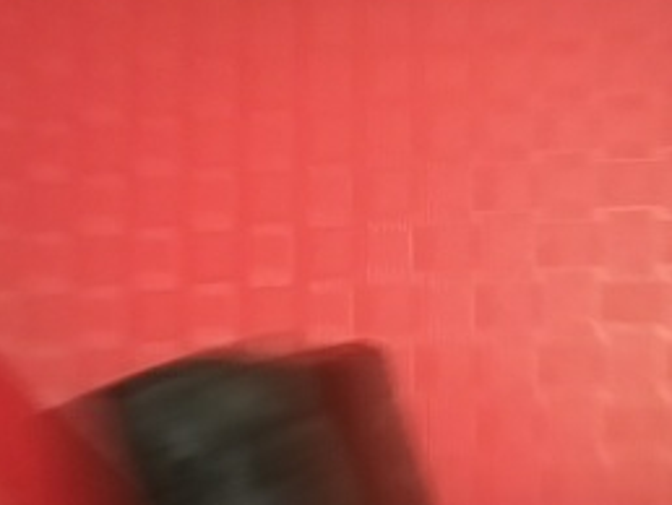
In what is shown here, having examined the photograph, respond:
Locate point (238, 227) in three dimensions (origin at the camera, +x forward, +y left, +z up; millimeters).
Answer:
(134, 15, 4)

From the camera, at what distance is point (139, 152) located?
0.454 ft

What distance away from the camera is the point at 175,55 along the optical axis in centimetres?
14.2

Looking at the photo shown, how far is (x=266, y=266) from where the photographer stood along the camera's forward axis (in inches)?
5.19

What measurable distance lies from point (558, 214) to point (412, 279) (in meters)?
0.024

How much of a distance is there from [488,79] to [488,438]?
56 mm

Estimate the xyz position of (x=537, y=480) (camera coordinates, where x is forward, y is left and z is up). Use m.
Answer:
(0.120, -0.029, -0.032)

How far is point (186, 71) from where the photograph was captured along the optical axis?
0.141 meters

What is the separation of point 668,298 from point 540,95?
37 mm

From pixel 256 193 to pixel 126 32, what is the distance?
0.035 meters

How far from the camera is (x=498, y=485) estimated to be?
121mm

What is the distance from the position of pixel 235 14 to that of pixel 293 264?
0.042m

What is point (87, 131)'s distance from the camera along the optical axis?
14.0 cm

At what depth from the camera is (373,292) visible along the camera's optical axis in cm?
12.9

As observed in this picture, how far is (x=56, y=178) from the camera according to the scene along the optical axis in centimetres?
13.8

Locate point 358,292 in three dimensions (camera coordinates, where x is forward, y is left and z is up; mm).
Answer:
(130, -3, -6)

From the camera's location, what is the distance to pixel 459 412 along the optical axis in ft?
0.406
